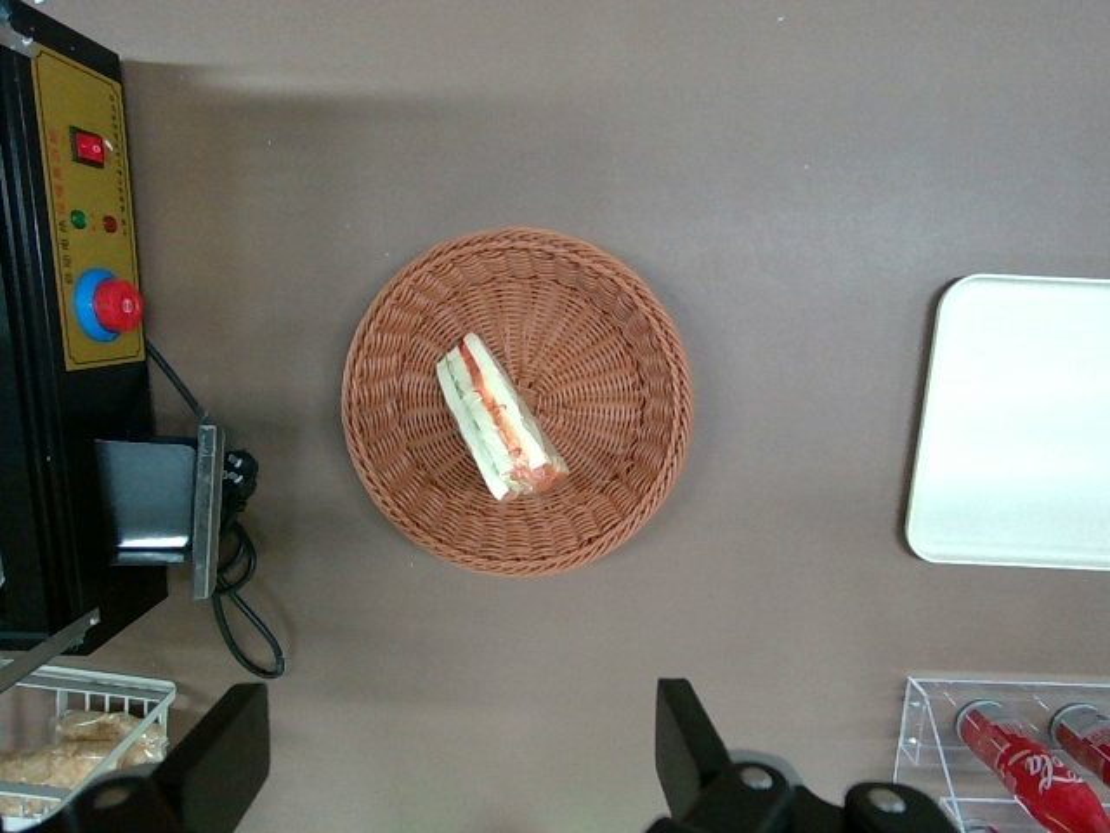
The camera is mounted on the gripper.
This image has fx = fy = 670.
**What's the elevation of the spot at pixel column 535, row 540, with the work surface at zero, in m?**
0.03

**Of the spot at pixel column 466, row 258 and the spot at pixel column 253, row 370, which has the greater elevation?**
spot at pixel column 466, row 258

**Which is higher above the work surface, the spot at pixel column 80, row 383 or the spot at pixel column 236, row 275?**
spot at pixel column 80, row 383

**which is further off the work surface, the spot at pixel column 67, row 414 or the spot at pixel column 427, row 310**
spot at pixel column 67, row 414

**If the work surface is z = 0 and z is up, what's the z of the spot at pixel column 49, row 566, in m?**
0.14

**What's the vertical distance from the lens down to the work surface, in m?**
0.61

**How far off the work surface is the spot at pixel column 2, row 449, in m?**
0.14

